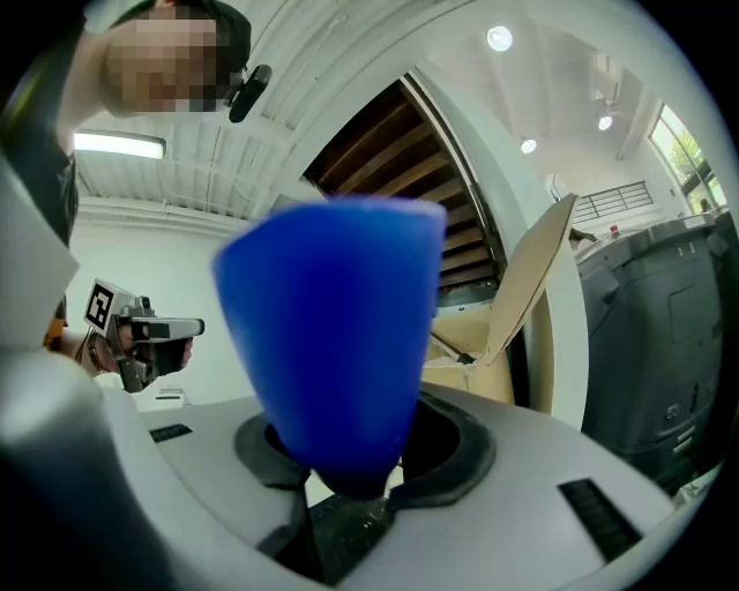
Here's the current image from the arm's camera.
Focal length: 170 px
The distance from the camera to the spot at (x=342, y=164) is 142 cm.
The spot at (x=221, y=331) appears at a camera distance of 186 cm.
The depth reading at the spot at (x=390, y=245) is 5 cm.
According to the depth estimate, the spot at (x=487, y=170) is 64 cm from the camera.
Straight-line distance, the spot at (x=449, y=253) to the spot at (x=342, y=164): 154 cm.
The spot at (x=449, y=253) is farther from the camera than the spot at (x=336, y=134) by 73 cm.
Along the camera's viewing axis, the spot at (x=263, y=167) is 144 cm out.
